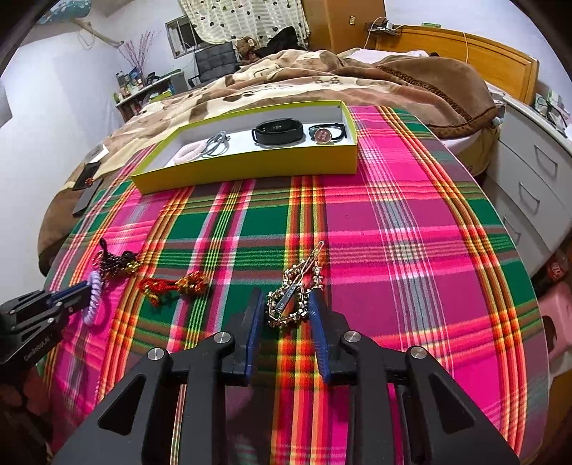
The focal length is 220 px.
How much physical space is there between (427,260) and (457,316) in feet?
0.151

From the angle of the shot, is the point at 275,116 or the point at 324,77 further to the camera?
the point at 324,77

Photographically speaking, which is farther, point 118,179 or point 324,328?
point 118,179

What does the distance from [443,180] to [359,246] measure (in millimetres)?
135

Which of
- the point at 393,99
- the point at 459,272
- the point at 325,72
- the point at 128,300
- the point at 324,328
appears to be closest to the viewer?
the point at 324,328

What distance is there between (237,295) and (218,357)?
0.074 meters

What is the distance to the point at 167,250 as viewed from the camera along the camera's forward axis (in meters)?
0.178

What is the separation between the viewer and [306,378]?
0.101 meters

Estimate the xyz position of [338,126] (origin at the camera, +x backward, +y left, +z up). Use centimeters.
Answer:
(-27.1, -7.6, 15.8)

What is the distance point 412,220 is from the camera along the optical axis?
15.4cm

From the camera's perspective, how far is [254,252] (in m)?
0.161

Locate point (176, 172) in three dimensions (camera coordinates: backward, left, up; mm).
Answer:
(-221, 122, 77)

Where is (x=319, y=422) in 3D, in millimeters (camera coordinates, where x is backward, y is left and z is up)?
(-83, -18, -94)

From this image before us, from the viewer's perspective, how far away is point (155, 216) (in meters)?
0.216

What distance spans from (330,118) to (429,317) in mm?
288

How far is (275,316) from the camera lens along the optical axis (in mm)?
125

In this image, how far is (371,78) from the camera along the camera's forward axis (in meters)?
0.687

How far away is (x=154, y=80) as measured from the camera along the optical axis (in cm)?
164.3

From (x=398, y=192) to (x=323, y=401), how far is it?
0.173 m

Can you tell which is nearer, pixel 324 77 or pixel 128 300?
pixel 128 300

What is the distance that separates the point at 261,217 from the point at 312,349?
113 mm

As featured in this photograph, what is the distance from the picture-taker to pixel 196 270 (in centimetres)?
15.9

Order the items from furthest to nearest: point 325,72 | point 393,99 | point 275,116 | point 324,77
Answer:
point 325,72 > point 324,77 > point 393,99 > point 275,116
